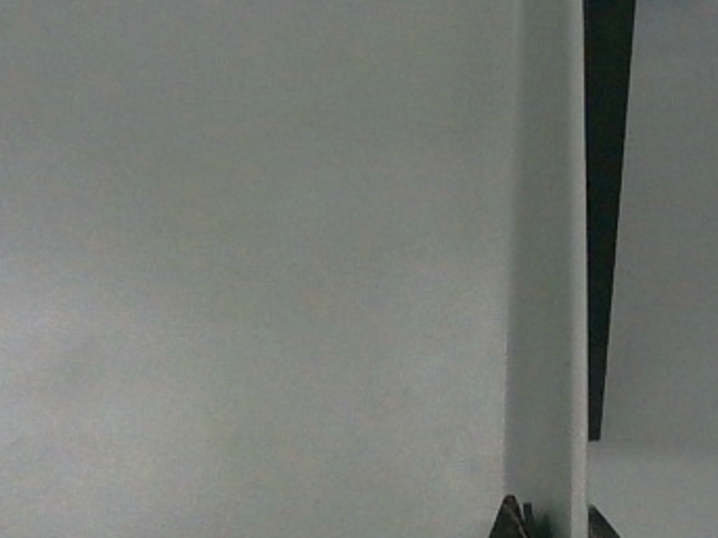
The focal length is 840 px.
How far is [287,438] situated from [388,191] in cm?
3.9

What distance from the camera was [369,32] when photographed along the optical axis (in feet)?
0.462

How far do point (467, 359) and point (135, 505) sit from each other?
0.153ft

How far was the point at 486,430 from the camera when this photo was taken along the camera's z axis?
0.348 ft

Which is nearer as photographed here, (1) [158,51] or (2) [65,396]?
(2) [65,396]

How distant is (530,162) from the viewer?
12.1cm

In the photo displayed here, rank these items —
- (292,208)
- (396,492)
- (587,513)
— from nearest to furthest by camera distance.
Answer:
(587,513) < (396,492) < (292,208)

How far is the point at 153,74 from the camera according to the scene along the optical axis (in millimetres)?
143

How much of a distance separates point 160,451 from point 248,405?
0.042 feet

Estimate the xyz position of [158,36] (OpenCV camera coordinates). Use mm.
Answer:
(-32, -38, 146)

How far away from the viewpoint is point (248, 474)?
0.109 metres

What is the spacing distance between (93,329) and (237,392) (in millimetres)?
23

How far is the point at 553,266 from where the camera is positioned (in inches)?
4.23

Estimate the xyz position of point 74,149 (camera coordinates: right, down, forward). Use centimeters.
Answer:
(-4.3, -1.8, 13.7)

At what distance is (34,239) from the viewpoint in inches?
5.14

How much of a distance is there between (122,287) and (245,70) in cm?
4.1

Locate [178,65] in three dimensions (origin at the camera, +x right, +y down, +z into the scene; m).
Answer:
(-0.028, -0.032, 0.143)

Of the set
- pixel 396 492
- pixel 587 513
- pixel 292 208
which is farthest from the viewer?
pixel 292 208

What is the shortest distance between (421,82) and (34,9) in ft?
0.224

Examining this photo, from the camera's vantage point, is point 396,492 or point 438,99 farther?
point 438,99

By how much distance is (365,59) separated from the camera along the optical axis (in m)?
0.138

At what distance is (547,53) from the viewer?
12.7 cm

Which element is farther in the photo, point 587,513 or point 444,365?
point 444,365
